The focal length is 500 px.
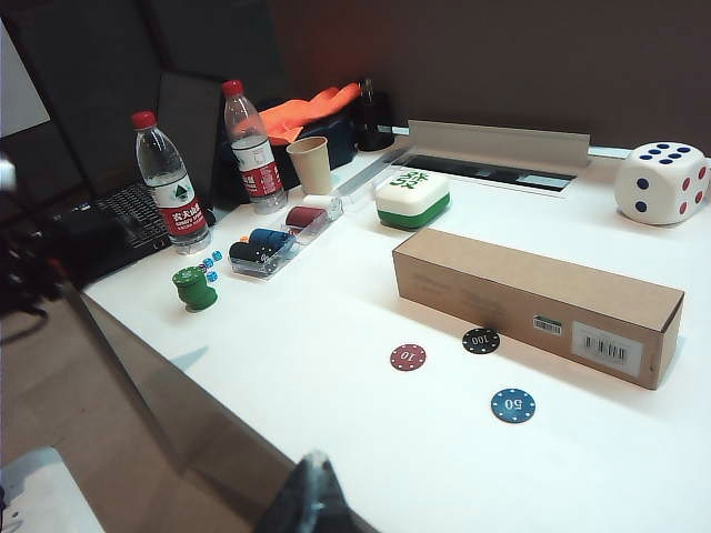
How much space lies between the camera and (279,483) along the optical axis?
4.165ft

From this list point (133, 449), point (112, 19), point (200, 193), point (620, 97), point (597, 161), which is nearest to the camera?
point (620, 97)

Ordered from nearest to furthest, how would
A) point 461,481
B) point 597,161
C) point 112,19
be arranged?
point 461,481, point 597,161, point 112,19

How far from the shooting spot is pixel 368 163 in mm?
1023

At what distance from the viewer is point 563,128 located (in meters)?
0.851

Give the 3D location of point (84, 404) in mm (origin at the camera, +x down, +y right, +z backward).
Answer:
(460, -911, -1671)

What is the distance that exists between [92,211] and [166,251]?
0.910 ft

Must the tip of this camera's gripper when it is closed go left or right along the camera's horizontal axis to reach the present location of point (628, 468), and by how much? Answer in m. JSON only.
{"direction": "right", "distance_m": 0.214}

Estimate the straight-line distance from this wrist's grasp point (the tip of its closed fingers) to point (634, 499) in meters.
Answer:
0.371

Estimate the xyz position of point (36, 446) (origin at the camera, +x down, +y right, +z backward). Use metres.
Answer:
(0.559, -0.999, -1.552)

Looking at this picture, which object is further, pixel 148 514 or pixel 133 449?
pixel 133 449

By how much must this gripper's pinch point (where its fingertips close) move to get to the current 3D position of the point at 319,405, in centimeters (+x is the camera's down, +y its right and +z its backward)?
(10.4, -3.4, -41.1)

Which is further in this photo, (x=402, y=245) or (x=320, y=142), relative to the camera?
(x=320, y=142)

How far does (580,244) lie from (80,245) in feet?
1.848

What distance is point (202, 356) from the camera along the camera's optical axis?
1.999ft

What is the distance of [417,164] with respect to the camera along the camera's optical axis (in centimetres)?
96.8

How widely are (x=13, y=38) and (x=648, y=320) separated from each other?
2.919m

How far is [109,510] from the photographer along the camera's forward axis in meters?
1.306

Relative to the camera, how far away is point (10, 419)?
5.539ft

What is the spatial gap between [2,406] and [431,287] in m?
1.824

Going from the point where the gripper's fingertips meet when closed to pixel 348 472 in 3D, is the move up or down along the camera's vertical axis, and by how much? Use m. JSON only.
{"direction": "down", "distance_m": 0.142}

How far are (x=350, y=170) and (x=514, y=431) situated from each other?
2.239 feet

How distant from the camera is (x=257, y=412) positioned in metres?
0.516

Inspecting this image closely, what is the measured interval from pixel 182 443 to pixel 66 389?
23.95 inches

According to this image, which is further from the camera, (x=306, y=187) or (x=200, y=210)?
(x=306, y=187)

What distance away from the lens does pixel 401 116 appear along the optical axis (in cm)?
108.3

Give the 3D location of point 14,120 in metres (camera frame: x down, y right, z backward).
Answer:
(-0.699, -1.677, -2.445)
